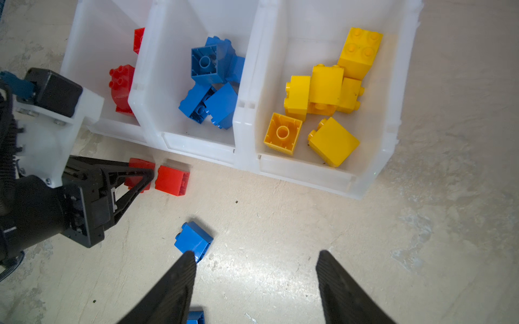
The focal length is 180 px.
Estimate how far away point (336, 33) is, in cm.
21.0
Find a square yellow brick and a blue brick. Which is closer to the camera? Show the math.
Square yellow brick: at (332, 142), depth: about 18.7 cm
Blue brick: at (193, 240), depth: about 23.3 cm
Depths: 18.7 < 23.3
Closer: square yellow brick
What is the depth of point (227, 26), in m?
0.243
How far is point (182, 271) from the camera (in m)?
0.079
